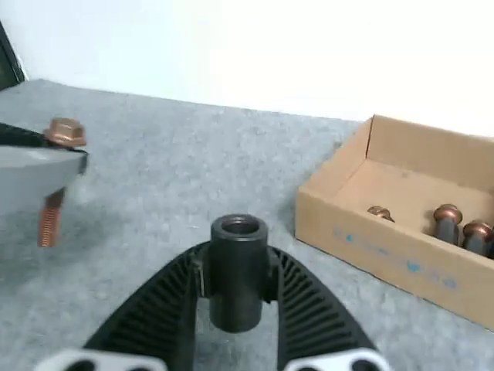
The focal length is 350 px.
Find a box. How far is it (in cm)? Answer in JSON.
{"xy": [363, 235], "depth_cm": 24.2}
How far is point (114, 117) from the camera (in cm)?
51.3
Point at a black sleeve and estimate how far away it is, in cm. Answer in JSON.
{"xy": [238, 278], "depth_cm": 11.2}
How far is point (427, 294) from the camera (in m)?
0.234
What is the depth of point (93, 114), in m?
0.526
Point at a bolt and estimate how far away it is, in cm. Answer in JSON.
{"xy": [62, 133], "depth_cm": 17.9}
